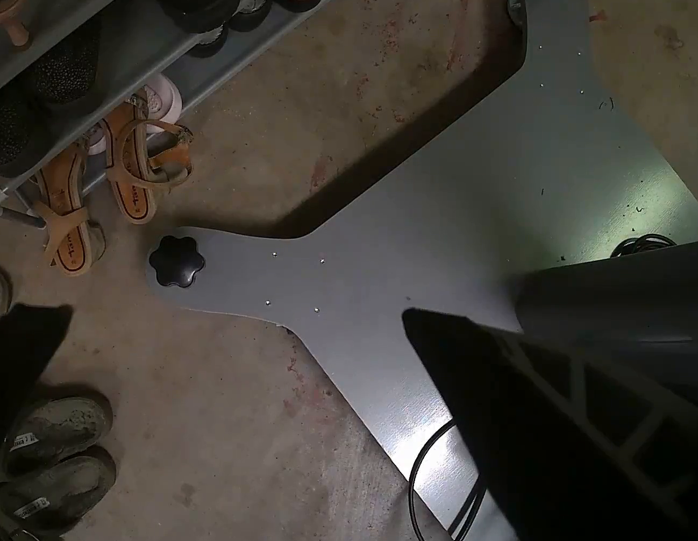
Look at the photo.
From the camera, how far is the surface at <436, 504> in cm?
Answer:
64.3
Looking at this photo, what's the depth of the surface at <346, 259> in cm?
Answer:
64.7
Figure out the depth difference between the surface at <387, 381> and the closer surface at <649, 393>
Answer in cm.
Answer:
57.1
